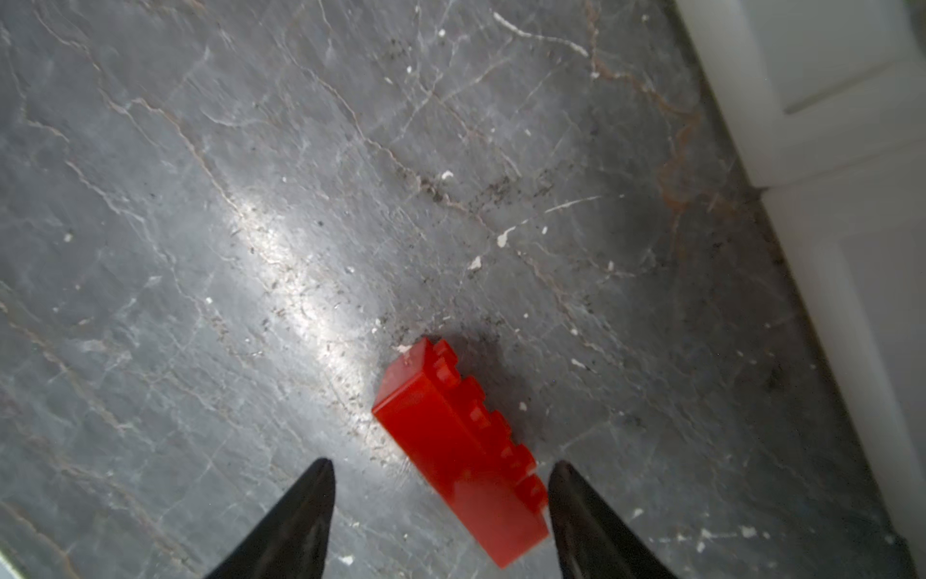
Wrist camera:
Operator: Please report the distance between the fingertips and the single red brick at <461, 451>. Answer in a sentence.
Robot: The gap between the jaw tips and the single red brick at <461, 451> is about 8 mm.
